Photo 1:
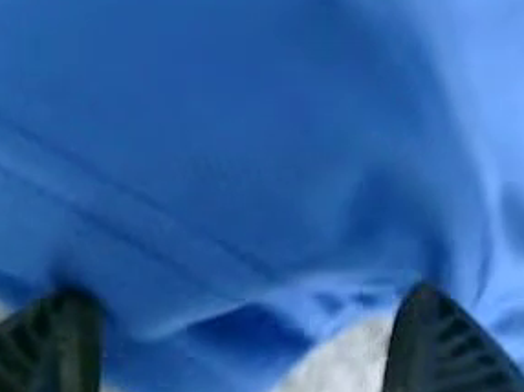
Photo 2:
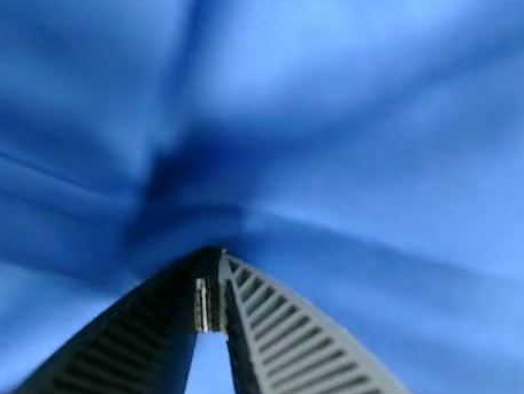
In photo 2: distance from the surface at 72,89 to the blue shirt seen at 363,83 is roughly 2.5 inches
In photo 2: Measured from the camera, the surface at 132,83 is 4.4 inches away.
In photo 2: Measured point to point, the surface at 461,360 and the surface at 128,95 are 4.5 inches apart.
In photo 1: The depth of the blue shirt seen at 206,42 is 5.4 inches.
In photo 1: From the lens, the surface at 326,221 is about 5.4 inches away.
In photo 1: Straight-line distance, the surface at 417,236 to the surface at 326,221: 0.6 inches.
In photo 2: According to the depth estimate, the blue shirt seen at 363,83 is 4.5 inches from the camera.
